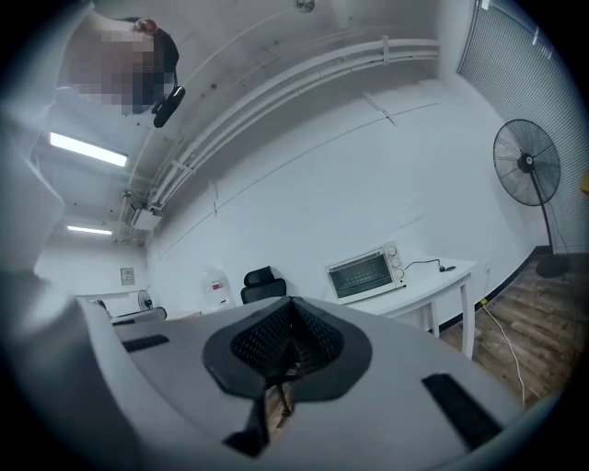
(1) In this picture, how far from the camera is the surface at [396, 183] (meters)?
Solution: 1.019
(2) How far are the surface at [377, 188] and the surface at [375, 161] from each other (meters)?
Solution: 0.273
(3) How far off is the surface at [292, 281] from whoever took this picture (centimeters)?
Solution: 130.2
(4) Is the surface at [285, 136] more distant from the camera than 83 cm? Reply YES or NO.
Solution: YES.
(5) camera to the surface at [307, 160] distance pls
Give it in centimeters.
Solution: 137.7
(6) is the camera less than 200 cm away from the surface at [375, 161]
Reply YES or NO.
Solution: YES.
